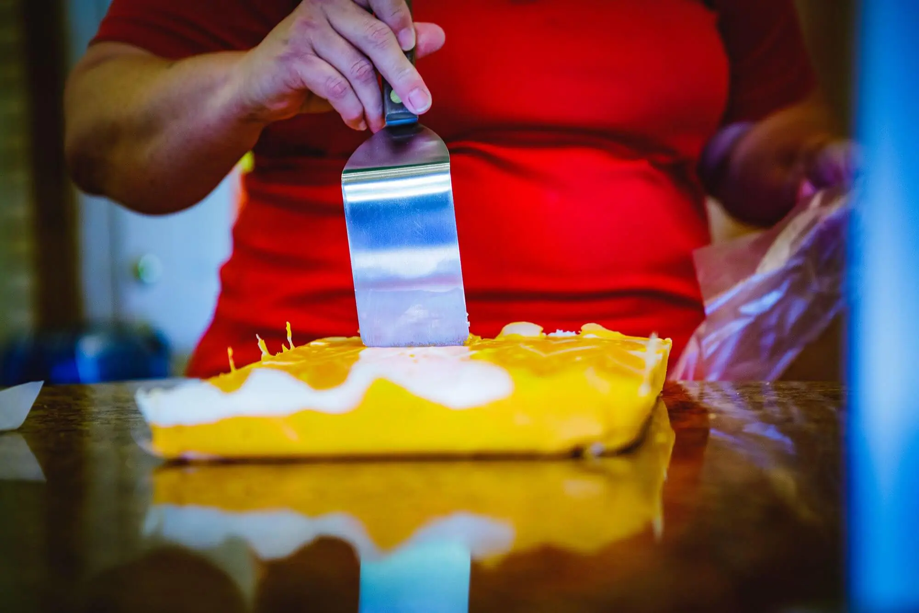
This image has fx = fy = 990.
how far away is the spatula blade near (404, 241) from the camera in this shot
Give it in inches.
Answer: 23.0 in.
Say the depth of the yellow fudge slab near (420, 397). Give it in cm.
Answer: I'd estimate 48.9 cm.
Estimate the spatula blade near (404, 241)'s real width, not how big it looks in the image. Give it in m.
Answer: About 0.063 m across.
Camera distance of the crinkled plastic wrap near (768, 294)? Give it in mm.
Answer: I'd say 759 mm.
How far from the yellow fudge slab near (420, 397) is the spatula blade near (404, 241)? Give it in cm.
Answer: Best guess: 12.7 cm.
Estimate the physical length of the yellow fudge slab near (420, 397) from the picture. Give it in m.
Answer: I'd guess 0.260 m.
